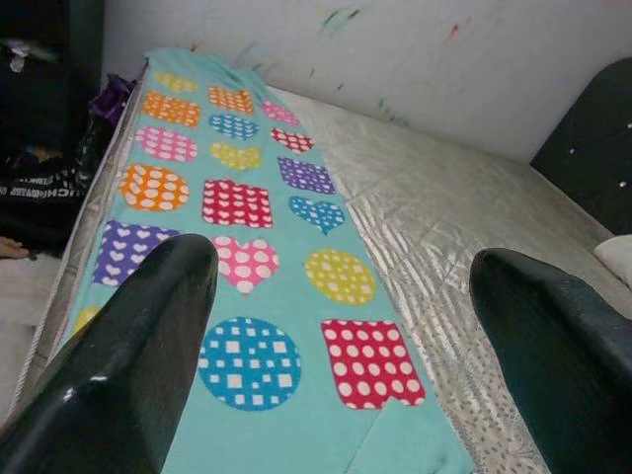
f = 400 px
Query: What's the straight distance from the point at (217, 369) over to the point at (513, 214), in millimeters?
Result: The distance of the point at (217, 369) from the point at (513, 214) is about 1103 mm.
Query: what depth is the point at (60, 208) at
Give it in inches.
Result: The camera sees the point at (60, 208) at a depth of 37.0 in.
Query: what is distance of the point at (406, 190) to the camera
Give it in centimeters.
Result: Seen from the camera, the point at (406, 190) lies at a depth of 109.0 cm.
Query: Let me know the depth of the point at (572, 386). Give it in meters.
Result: From where the picture was taken, the point at (572, 386) is about 0.065 m away.
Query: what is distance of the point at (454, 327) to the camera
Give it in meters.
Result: Along the camera's viewing axis, the point at (454, 327) is 0.697 m out.
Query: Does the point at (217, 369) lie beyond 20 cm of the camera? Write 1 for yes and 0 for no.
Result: 1
